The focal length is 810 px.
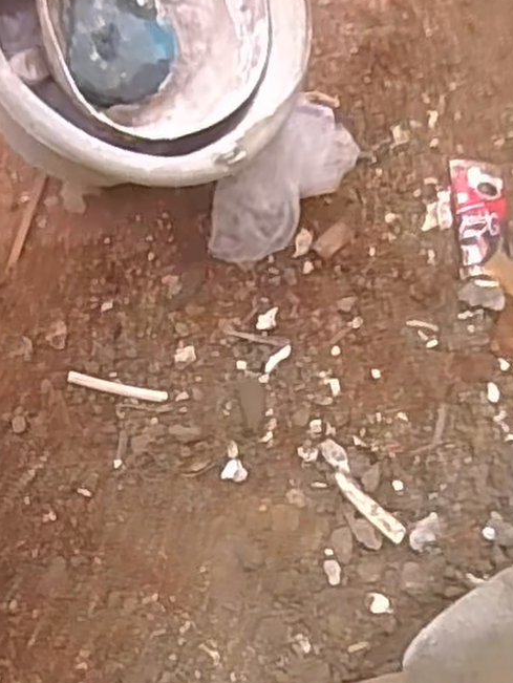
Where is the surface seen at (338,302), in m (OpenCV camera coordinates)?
(0.067, -0.033, 0.741)

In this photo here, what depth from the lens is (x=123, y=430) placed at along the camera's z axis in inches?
26.37

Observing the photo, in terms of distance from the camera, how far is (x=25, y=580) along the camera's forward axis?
0.62 metres

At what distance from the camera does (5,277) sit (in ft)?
2.25

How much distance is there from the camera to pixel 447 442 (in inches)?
28.66

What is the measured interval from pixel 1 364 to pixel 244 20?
33.8 cm

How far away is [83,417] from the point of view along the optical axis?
2.190ft

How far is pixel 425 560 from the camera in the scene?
27.33 inches

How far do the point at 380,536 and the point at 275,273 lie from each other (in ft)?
0.79

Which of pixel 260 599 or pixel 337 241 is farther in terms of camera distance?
pixel 337 241

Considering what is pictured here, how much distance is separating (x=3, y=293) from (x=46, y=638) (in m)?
0.29

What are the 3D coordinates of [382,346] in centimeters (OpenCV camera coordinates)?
(10.5, 0.6, 74.1)

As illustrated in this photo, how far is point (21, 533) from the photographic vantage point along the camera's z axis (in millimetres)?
628

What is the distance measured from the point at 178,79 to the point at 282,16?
0.09 meters

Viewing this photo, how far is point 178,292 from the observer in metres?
0.71

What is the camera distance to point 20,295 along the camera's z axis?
0.68 m

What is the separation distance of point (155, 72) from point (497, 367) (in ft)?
1.27

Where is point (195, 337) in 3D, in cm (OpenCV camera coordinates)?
(-5.6, -0.3, 70.3)

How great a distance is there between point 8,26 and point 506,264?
1.521ft
